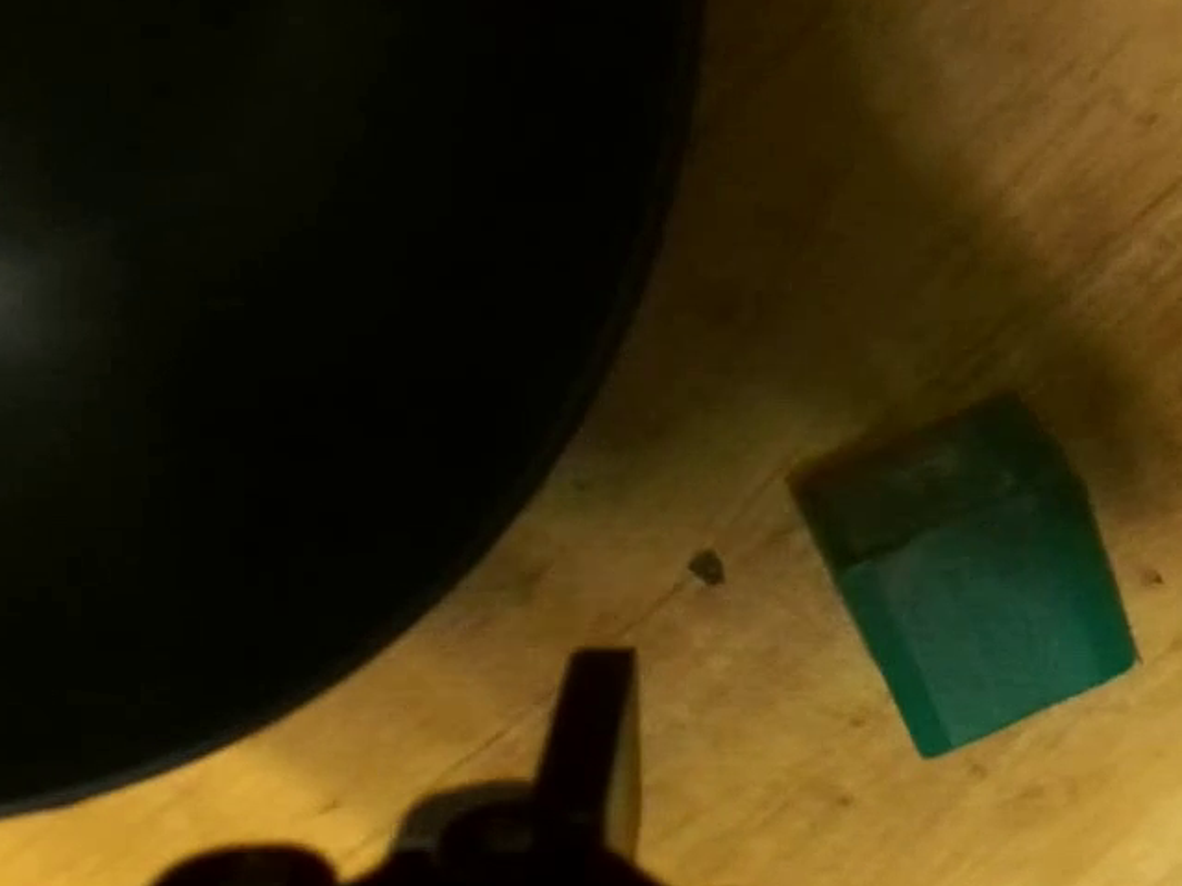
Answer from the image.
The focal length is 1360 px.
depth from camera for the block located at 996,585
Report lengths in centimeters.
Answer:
about 20.1 centimeters
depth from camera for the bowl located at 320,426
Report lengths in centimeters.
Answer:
about 17.2 centimeters
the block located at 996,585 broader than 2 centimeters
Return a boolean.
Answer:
true
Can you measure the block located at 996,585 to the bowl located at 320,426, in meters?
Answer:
about 0.097 meters
